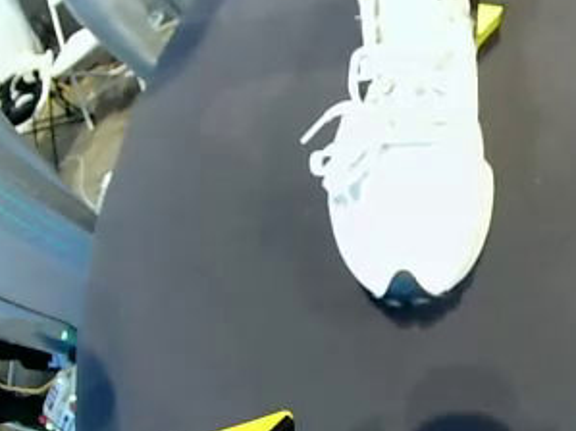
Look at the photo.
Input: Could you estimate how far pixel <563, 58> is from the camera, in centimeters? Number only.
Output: 28
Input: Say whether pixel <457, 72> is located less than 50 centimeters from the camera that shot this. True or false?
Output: True
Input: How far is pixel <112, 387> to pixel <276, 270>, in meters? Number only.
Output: 0.19
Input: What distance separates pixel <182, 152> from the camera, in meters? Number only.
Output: 0.40
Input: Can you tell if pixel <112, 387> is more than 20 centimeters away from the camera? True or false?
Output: True
